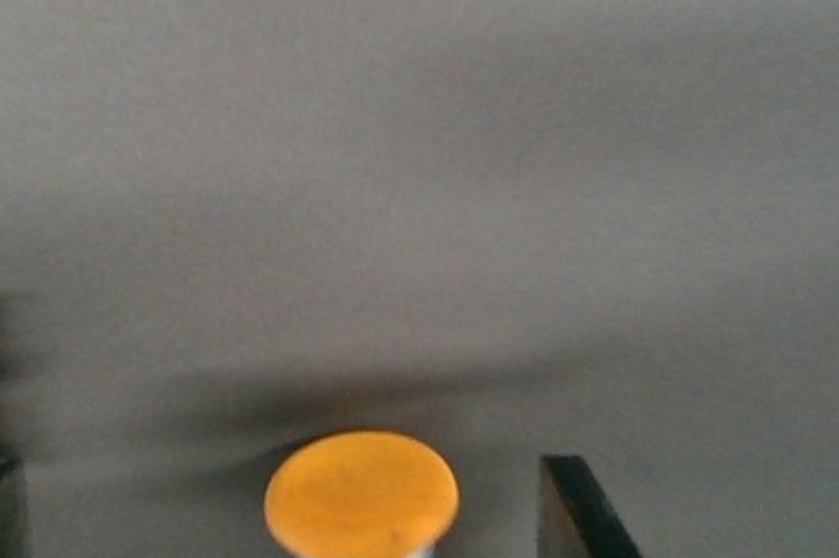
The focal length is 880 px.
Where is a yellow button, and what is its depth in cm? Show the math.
Location: (358, 502)
Edges: (265, 502), (457, 502)
Size in the image = 457 - 265 = 192 px
Physical size ≈ 3.9 cm
Distance = focal length * physical size / size in the image = 880 * 3.9 / 192 = 17.9 cm
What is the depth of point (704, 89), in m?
0.18
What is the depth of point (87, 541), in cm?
20.4
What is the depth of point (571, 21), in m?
0.17
